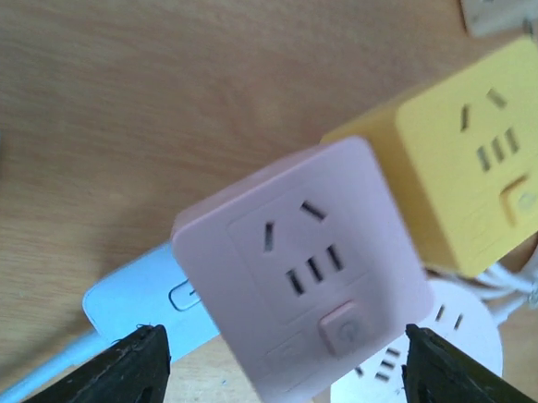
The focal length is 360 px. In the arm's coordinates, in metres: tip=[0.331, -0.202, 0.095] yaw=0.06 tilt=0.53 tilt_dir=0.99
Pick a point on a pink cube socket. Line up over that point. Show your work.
Pink cube socket: at (304, 268)
Where the gripper would land: (285, 347)
Offset right in the image ≈ 0.004 m
Offset up in the image ≈ 0.021 m
Image right, in the arm's axes = (cos(yaw), sin(yaw)) = (cos(0.06), sin(0.06)) = (0.998, 0.060)
Image up, in the arm's axes = (-sin(yaw), cos(yaw)) = (-0.060, 0.998)
Move = offset right × image right + offset up × image up = 0.004 × (0.998, 0.060) + 0.021 × (-0.060, 0.998) = (0.003, 0.021) m
Goal = tip + move = (0.331, -0.202) + (0.003, 0.021) = (0.334, -0.181) m
Distance to move = √(0.003² + 0.021²) = 0.021 m
Lined up before moving (within 0.02 m)? 0.021 ≥ 0.02, so no
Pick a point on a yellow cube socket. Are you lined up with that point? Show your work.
Yellow cube socket: at (480, 149)
Where the gripper would land: (285, 347)
Offset right in the image ≈ 0.061 m
Offset up in the image ≈ 0.055 m
Image right, in the arm's axes = (cos(yaw), sin(yaw)) = (cos(0.06), sin(0.06)) = (0.998, 0.060)
Image up, in the arm's axes = (-sin(yaw), cos(yaw)) = (-0.060, 0.998)
Move = offset right × image right + offset up × image up = 0.061 × (0.998, 0.060) + 0.055 × (-0.060, 0.998) = (0.058, 0.059) m
Goal = tip + move = (0.331, -0.202) + (0.058, 0.059) = (0.389, -0.143) m
Distance to move = √(0.058² + 0.059²) = 0.083 m
Lined up (within 0.02 m)? 0.083 ≥ 0.02, so no
